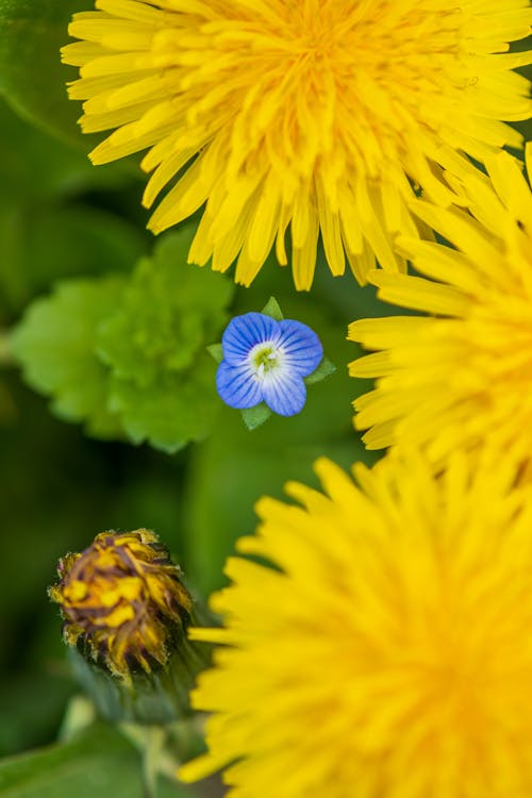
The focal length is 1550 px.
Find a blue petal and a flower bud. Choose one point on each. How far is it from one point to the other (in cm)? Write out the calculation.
Blue petal: at (299, 347), depth ~ 14.9 cm
Flower bud: at (128, 625), depth ~ 13.7 cm
Offset in the image plane ~ 2.9 cm
Depth offset = 14.9 - 13.7 = 1.2 cm
Distance = sqrt(offset in the image plane**2 + depth offset**2) = sqrt(2.9**2 + 1.2**2) = 3.1 cm
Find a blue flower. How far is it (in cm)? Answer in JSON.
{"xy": [267, 363], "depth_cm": 15.0}
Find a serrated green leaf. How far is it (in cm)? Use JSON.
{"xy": [70, 350], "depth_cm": 17.0}
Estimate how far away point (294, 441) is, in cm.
17.5
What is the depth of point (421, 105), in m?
0.145
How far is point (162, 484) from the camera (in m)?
0.192
